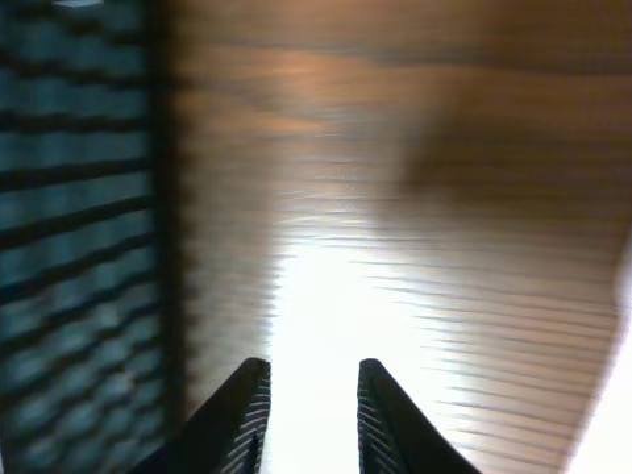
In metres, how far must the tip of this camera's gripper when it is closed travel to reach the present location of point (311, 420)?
0.07

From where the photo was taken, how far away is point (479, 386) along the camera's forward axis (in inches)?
5.51

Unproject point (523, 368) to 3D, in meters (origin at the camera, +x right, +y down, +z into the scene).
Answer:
(0.065, 0.041, 0.135)

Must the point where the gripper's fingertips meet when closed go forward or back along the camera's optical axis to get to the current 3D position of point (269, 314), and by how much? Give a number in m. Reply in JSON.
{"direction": "forward", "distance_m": 0.061}

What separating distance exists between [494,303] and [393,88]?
0.07 meters

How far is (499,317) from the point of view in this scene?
0.13 meters

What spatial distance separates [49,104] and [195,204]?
0.06 meters

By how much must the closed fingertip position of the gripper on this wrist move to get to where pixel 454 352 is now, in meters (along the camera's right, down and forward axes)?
(0.047, 0.003, 0.045)

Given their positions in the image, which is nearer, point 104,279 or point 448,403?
point 104,279

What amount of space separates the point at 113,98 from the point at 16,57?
0.03 metres

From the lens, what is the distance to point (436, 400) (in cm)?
14.5

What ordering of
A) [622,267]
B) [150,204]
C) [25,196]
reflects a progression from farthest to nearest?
[150,204]
[622,267]
[25,196]

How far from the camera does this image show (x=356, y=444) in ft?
0.52

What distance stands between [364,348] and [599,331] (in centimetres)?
7.1

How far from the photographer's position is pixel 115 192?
12.5 centimetres

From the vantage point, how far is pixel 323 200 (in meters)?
0.14

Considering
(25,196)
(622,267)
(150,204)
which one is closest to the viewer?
(25,196)

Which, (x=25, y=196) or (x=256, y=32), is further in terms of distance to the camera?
(x=256, y=32)

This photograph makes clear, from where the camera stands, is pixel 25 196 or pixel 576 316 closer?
pixel 25 196

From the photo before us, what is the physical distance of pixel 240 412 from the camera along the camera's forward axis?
7.2 cm

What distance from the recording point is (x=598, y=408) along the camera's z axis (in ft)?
0.43

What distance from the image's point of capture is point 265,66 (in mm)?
135

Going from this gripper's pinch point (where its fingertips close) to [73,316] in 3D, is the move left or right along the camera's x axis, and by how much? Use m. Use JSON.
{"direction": "left", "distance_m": 0.063}

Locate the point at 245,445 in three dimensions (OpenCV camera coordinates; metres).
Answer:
(-0.013, 0.038, 0.077)

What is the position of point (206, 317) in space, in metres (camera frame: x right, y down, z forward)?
(-0.042, 0.031, 0.164)

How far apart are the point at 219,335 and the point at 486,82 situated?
125 mm

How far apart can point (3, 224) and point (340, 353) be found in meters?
0.11
